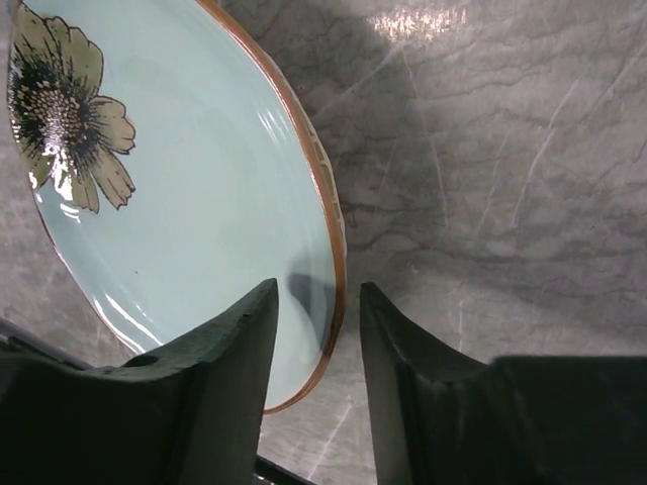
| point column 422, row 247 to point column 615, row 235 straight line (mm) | 65 |
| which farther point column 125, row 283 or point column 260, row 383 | point column 125, row 283 |
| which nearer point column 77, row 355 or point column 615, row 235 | point column 615, row 235 |
